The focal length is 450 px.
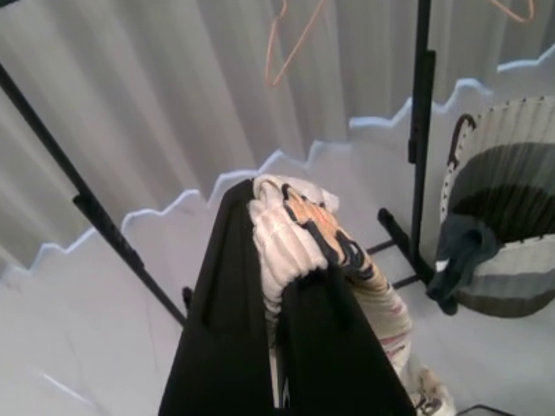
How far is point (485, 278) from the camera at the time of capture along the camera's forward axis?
1.08m

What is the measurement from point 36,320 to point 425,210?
4.652ft

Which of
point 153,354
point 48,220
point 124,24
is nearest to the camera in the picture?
point 124,24

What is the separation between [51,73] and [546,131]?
1354 mm

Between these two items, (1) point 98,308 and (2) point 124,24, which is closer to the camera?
(2) point 124,24

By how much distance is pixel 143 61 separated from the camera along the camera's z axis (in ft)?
4.31

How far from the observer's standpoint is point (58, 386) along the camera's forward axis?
53.79 inches

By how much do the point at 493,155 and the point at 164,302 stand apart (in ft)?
3.14

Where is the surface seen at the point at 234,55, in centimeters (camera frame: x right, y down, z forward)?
(-14.0, -48.7, 141.7)

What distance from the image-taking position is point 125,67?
131.3 cm

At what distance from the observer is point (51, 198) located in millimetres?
1569

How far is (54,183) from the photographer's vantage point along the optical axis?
1.53 m

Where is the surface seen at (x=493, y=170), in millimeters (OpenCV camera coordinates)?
(588, -102, 1310)

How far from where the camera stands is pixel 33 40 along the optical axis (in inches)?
45.47

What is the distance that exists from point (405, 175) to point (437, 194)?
0.13m

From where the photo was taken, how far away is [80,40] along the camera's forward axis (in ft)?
3.94

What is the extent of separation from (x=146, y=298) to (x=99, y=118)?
637 mm

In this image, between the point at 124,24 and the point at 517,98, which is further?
the point at 517,98

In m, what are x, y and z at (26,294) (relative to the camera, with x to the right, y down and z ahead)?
(-0.968, 0.337, 1.616)

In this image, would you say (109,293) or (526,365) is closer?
(526,365)

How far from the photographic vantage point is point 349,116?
1757mm

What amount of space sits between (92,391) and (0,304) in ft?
1.97

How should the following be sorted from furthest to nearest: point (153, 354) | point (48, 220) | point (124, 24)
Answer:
1. point (48, 220)
2. point (153, 354)
3. point (124, 24)
